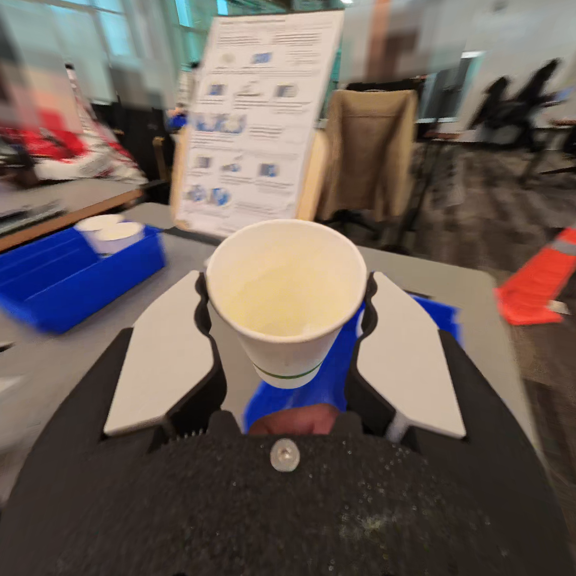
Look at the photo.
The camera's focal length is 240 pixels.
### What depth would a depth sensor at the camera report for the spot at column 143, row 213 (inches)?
Approx. 36.2 inches

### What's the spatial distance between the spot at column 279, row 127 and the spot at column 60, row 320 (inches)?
Approx. 22.0 inches

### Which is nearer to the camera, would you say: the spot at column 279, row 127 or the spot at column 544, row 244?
The spot at column 279, row 127

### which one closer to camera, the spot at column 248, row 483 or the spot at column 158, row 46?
The spot at column 248, row 483

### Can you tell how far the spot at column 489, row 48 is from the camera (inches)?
Approx. 170.3 inches

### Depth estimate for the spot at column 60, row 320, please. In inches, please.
Approx. 18.1 inches

